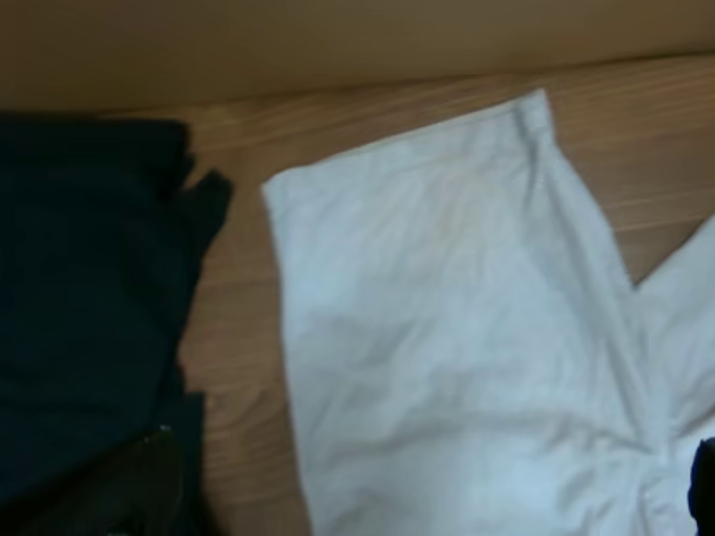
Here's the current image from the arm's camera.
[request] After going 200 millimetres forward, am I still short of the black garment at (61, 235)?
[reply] Yes.
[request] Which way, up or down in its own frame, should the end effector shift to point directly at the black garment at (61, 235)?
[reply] Down.
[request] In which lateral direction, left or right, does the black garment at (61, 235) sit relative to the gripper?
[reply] left
